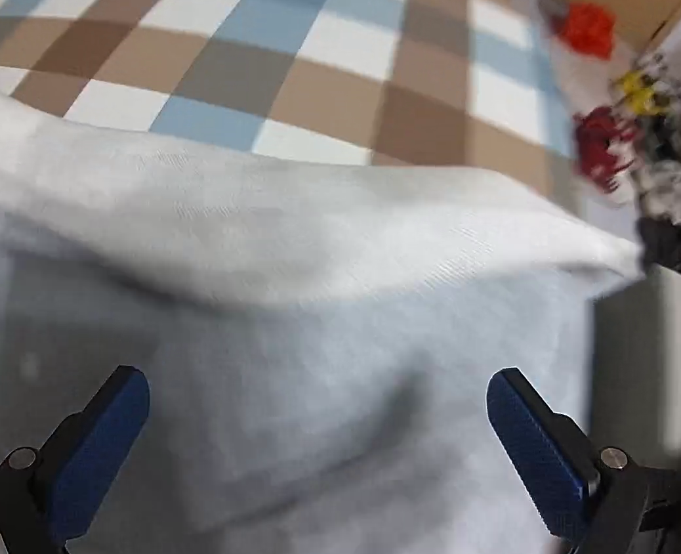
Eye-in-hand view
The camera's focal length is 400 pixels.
**Please report the distance between the lens and the point at 355,109. A rough figure will do. Write numbers in words.**
Nine inches

**Depth of the point at 394,102 from the viewer? A rough figure will do. Write numbers in words.**
Ten inches

**depth of the point at 507,172
A rough figure will do. Write numbers in words.**
Ten inches

**Hey, which is nearer the camera, the point at 49,421 or the point at 582,360?**
The point at 49,421

**The point at 644,325 is it farther from camera than the point at 65,407?**
Yes

**how far the point at 355,109 from the point at 582,360
A rough figure will do. Write numbers in words.**
Eight inches

